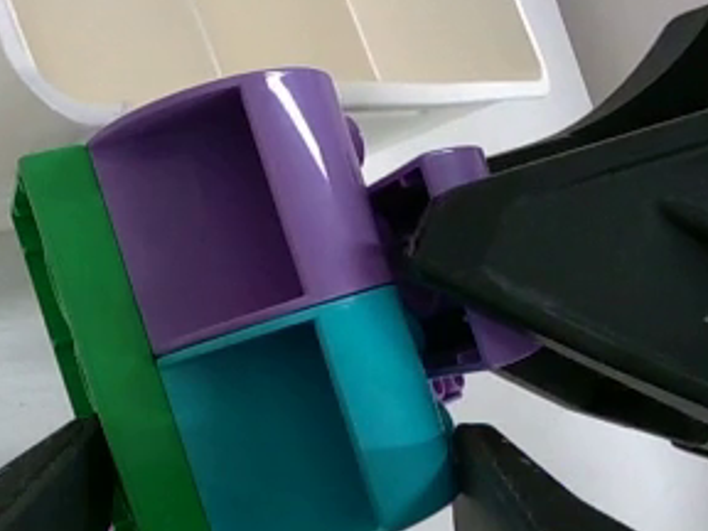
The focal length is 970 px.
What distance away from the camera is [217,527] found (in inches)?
4.98

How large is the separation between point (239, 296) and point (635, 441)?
53.0cm

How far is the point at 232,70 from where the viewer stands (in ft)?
1.16

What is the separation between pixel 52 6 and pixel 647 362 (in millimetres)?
211

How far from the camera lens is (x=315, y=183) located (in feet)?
0.41

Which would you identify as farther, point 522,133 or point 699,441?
point 522,133

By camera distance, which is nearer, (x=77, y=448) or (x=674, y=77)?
(x=77, y=448)

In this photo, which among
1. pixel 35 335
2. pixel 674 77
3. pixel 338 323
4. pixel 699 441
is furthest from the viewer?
pixel 35 335

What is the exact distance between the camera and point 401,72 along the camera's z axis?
1.337 feet

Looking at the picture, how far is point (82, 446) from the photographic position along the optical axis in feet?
0.42

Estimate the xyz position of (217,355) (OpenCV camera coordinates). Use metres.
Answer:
(-0.018, 0.012, 0.128)

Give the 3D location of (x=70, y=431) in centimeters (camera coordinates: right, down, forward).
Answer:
(-3.9, 2.3, 13.1)

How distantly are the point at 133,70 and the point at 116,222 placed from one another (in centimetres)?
14.8

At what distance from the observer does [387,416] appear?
126mm

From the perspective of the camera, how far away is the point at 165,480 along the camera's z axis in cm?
12.7

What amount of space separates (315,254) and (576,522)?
0.155ft

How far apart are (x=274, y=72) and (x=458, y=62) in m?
0.28

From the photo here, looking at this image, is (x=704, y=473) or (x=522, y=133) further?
(x=704, y=473)

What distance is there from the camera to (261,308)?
12.6 cm

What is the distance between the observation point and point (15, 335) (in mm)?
257

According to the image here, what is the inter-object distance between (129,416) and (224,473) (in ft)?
0.05

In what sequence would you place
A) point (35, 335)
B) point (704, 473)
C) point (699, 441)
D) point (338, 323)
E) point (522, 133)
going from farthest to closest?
point (704, 473)
point (522, 133)
point (35, 335)
point (699, 441)
point (338, 323)

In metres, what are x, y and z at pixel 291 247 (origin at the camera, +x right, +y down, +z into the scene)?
(-0.008, -0.002, 0.125)
